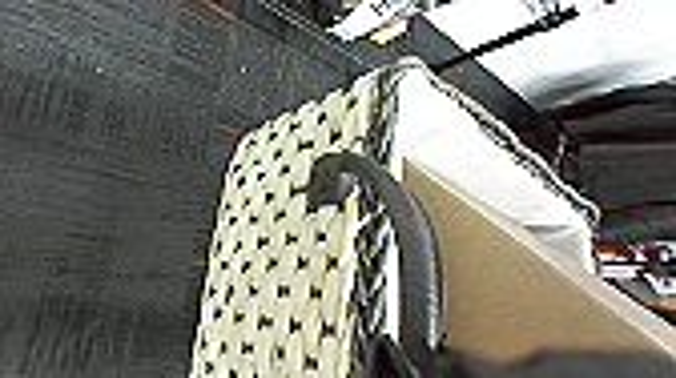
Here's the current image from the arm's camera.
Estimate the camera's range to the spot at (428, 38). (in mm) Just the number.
1389
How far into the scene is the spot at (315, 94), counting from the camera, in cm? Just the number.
107.9
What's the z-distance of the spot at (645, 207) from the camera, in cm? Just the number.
118.8
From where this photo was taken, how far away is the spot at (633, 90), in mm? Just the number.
1335
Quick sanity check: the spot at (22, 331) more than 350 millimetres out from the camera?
yes
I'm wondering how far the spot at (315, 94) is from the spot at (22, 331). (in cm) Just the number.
85.7
